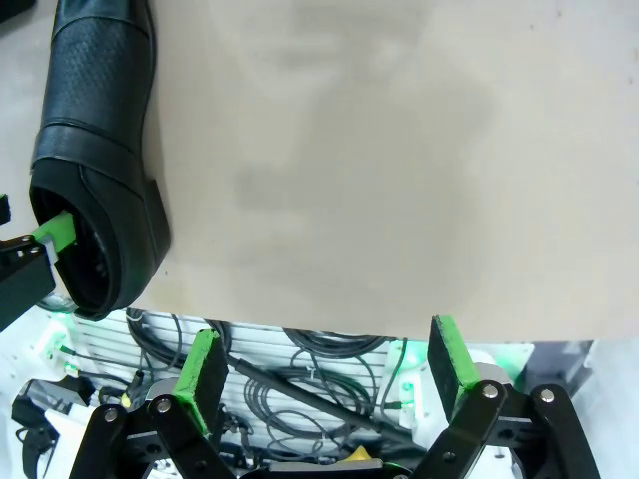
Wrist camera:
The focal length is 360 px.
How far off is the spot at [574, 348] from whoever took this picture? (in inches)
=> 59
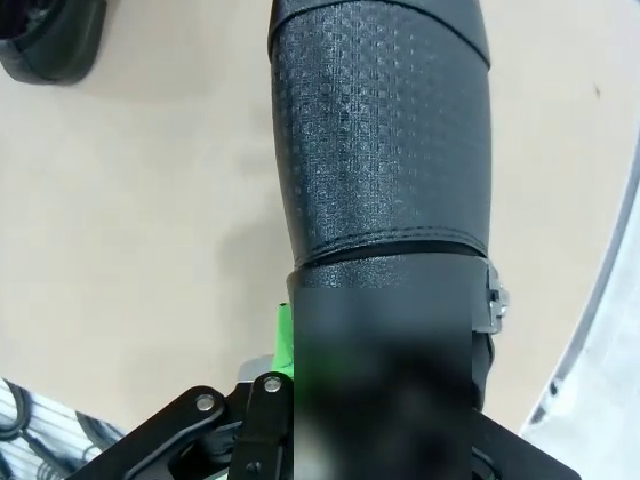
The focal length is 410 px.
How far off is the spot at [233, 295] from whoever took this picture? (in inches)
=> 13
